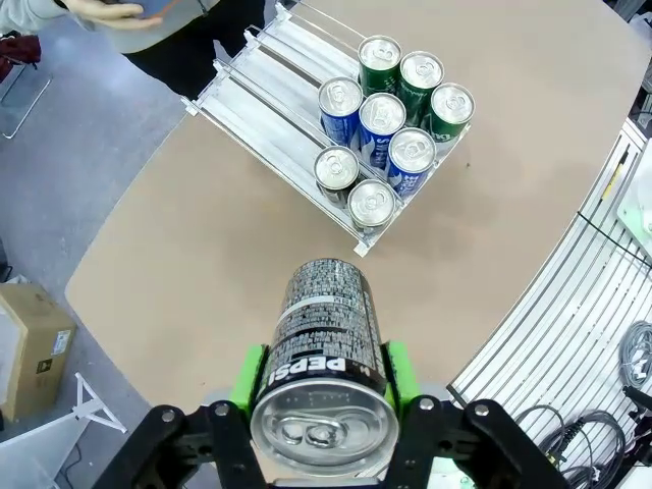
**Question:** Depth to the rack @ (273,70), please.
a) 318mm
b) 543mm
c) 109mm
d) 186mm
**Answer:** b

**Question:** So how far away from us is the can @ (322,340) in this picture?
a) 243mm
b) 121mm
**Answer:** b

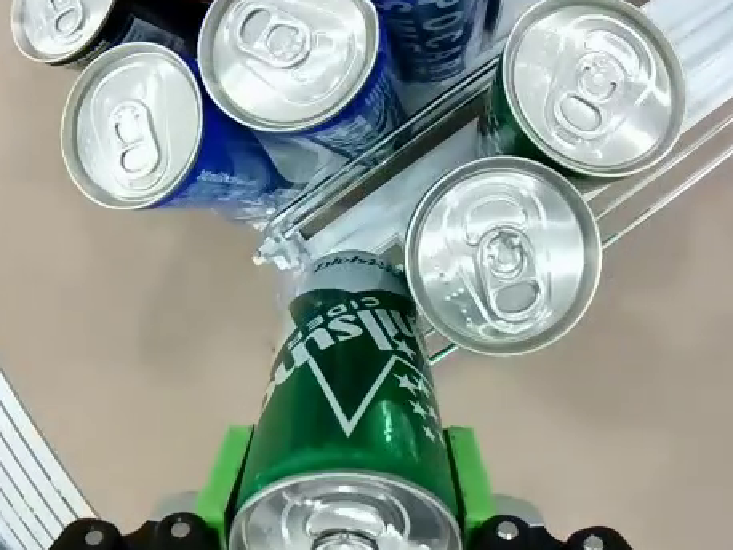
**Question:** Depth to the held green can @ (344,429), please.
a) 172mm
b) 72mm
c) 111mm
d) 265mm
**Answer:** c

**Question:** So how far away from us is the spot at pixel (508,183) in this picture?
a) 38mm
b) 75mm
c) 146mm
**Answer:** c

